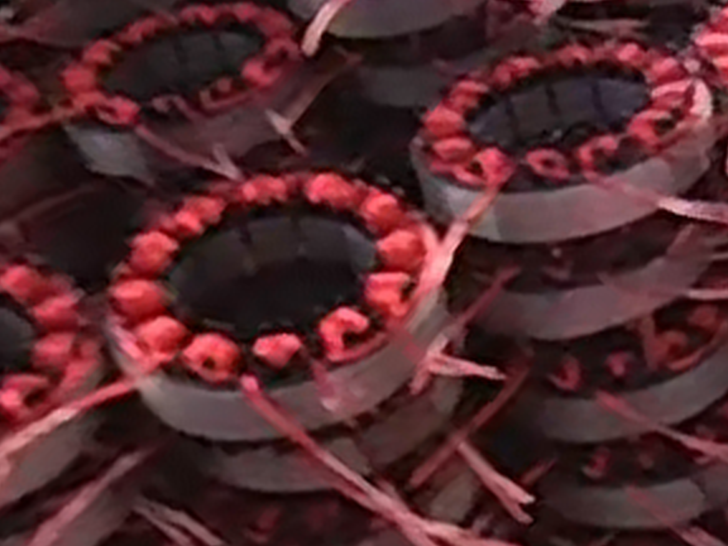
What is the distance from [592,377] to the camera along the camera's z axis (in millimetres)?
460

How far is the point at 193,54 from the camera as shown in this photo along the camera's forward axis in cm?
57.3

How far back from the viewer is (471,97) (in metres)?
0.489

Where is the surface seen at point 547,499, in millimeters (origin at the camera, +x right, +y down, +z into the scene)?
(55, 68, 478)

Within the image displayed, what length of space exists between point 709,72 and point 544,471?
13.0 cm

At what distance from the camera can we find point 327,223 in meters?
0.453

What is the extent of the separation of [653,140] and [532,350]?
7.4 cm

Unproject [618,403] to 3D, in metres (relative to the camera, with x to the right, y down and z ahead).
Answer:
(0.073, 0.038, 0.455)

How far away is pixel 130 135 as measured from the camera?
1.688ft

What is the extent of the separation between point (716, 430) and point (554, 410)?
52 millimetres

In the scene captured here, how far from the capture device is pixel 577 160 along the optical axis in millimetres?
435

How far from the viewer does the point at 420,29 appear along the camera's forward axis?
0.526 metres

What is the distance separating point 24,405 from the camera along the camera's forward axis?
40.1cm

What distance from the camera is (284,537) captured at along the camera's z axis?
43.9 centimetres

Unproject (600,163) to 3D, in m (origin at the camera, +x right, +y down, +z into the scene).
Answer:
(0.065, -0.030, 0.431)
